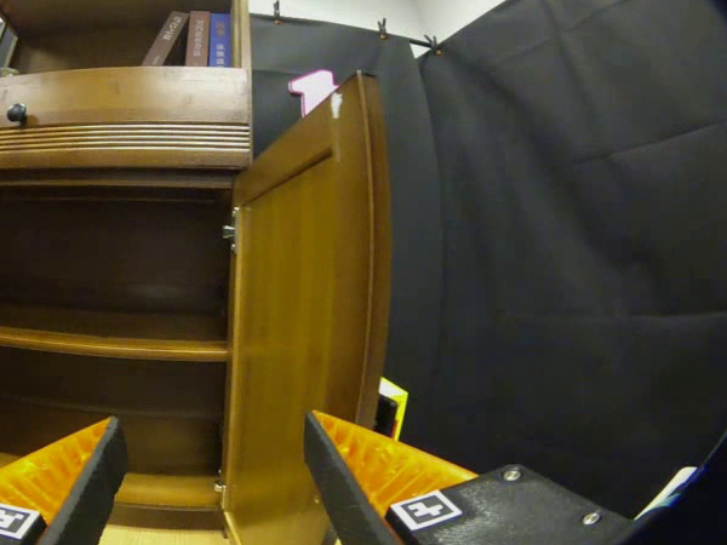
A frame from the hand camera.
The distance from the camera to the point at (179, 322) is 22.4 in.
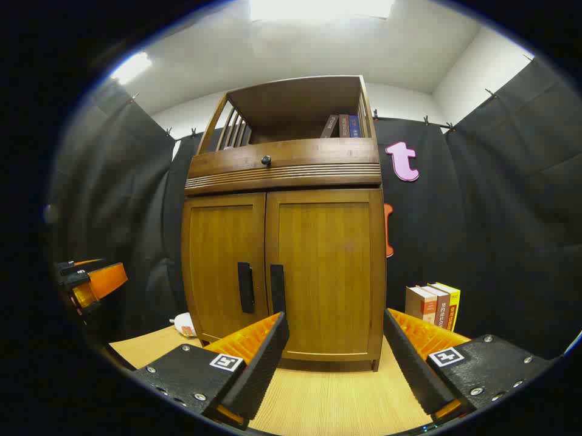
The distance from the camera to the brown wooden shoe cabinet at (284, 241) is 18.4 in.
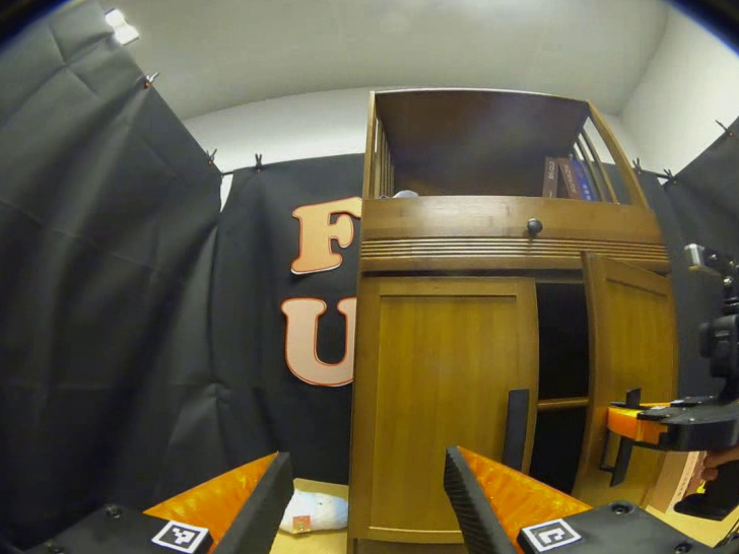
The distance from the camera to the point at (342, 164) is 50.5 in.
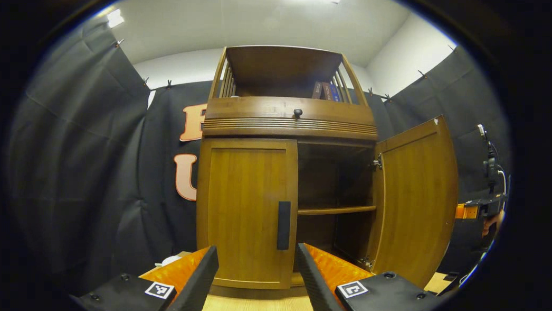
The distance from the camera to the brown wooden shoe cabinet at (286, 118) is 20.0 in.
